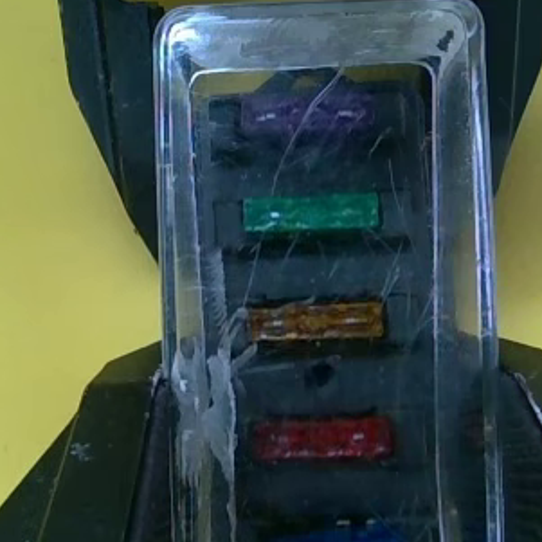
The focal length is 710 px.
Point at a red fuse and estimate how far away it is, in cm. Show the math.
Position in the image: (343, 436)
Endpoints: (252, 440), (391, 438)
Apparent size = sqrt((391 - 252)^2 + (440 - 438)^2) = 139 px
Real size ≈ 1.8 cm
Distance from the camera = focal length * real size / apparent size = 710 * 1.8 / 139 = 9.2 cm
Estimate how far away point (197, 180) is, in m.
0.094
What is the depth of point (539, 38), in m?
0.105
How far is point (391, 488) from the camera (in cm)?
9.0
